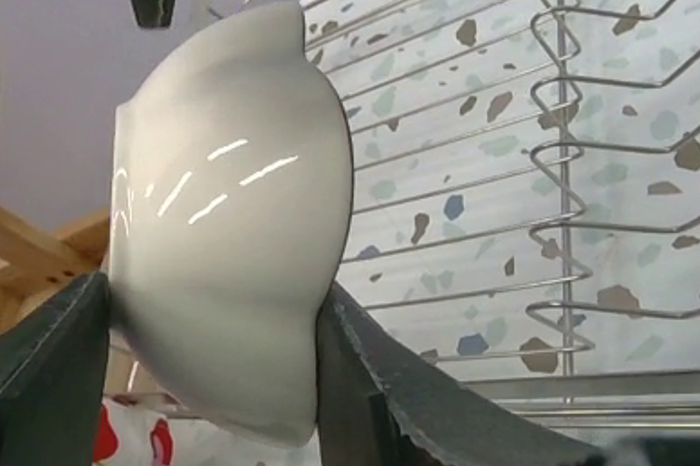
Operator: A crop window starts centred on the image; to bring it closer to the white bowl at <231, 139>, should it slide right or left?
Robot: left
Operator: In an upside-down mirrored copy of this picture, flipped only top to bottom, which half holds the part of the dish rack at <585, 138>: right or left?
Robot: right
